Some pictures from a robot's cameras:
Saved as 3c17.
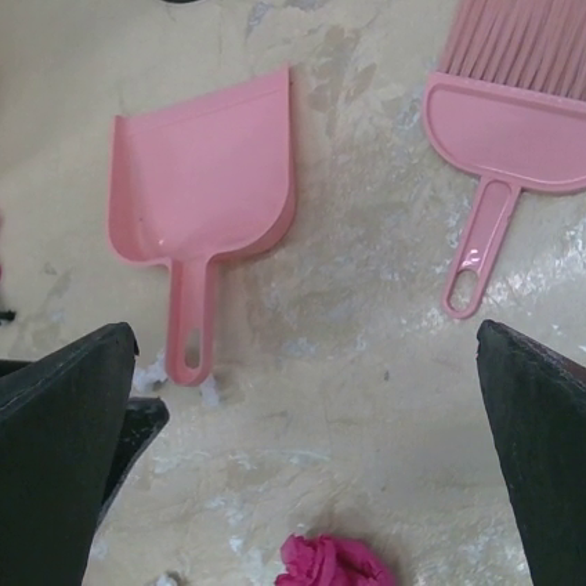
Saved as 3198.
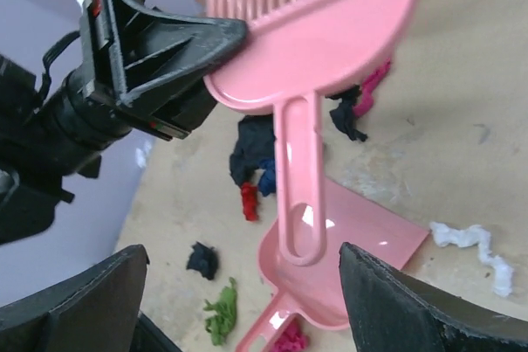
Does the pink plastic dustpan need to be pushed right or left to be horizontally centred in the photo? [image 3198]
Left.

